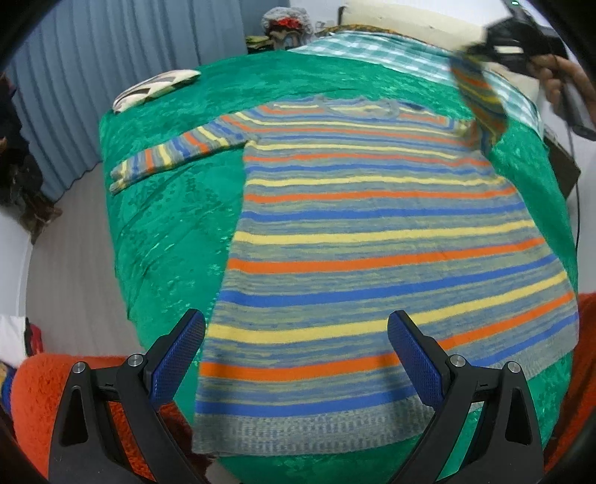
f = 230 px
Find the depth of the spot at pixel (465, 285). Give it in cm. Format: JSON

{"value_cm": 15.1}

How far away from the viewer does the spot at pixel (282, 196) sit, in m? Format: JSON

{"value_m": 0.226}

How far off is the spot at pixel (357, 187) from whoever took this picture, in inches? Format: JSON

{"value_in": 9.1}

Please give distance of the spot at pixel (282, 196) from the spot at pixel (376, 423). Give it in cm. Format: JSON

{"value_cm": 20.9}

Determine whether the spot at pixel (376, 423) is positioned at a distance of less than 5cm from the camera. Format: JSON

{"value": false}

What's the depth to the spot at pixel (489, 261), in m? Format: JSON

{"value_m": 0.160}

